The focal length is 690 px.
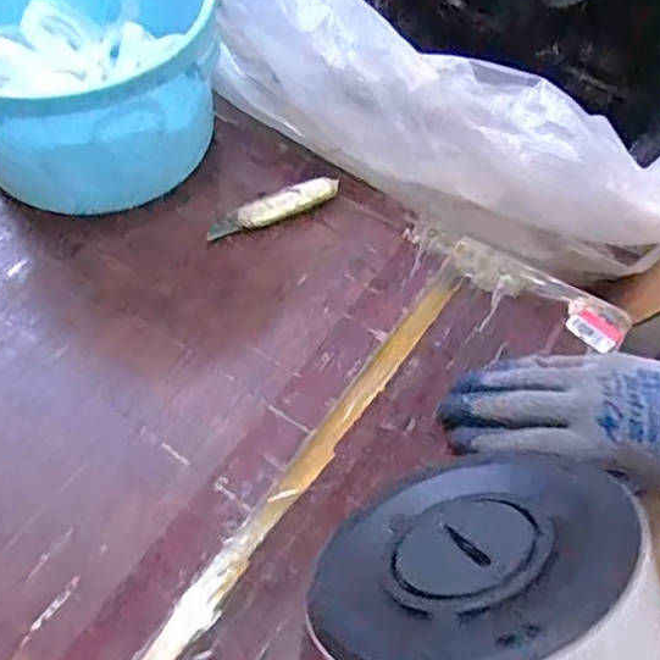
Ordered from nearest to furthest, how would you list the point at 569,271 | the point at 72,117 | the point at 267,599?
the point at 267,599 < the point at 72,117 < the point at 569,271

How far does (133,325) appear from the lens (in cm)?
48.7

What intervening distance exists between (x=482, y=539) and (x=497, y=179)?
1.046ft

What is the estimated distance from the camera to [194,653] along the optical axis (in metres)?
0.363

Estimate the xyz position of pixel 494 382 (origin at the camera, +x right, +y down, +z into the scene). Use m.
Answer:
(0.103, 0.033, 0.433)

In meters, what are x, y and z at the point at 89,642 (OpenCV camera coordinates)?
(-0.127, 0.165, 0.364)

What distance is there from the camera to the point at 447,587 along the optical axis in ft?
0.848

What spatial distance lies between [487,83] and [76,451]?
1.302 ft

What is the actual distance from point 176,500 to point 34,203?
0.278 metres

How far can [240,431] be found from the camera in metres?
0.439

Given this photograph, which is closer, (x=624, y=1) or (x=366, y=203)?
(x=366, y=203)

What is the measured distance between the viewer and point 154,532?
1.307 ft

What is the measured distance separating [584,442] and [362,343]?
0.157m

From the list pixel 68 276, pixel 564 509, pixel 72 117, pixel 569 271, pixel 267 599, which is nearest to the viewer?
pixel 564 509

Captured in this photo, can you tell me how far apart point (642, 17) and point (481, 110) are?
0.334m

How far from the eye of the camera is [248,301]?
1.614 ft

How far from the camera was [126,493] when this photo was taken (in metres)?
0.412

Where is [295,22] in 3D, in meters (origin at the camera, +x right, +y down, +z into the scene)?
(-0.026, -0.236, 0.534)

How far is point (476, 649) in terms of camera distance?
22.3cm

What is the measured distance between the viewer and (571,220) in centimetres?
52.5

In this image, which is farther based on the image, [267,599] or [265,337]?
[265,337]

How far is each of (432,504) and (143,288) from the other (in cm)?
28.8

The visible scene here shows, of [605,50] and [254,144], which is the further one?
[605,50]
